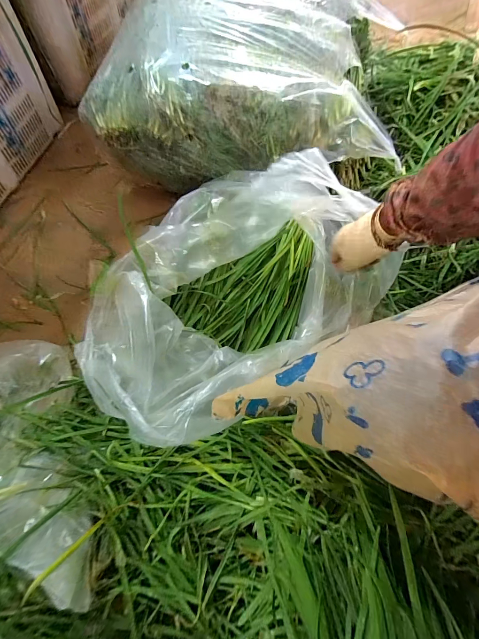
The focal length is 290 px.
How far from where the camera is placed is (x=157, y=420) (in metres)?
0.451

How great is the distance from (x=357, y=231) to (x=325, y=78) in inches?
15.85

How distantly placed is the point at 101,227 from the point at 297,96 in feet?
1.894

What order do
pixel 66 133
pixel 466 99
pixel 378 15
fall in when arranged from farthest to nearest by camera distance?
pixel 66 133 > pixel 378 15 > pixel 466 99

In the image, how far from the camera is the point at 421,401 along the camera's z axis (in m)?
0.167

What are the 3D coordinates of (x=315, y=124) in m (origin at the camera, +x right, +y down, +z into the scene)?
(0.156, -0.402, 0.594)

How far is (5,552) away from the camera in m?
0.397

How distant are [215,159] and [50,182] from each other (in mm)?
532

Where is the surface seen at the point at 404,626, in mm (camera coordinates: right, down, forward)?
(151, 281, 264)

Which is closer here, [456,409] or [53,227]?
[456,409]

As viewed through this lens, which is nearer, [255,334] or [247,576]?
[247,576]

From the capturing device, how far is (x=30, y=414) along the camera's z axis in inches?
21.41

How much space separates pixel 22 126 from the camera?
30.81 inches

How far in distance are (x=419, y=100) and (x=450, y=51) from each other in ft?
0.407

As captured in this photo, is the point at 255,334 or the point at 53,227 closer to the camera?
the point at 255,334

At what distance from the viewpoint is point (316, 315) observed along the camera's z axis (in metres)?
0.598

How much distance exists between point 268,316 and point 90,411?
418mm

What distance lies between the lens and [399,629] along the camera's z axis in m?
0.263

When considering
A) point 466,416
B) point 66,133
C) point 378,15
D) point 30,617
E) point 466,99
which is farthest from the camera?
point 66,133

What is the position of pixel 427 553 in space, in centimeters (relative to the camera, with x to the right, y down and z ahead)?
(20.7, 25.8, 31.7)

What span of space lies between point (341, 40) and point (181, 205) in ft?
1.708

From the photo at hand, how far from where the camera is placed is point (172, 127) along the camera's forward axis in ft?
2.032

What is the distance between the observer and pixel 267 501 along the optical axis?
39.9cm
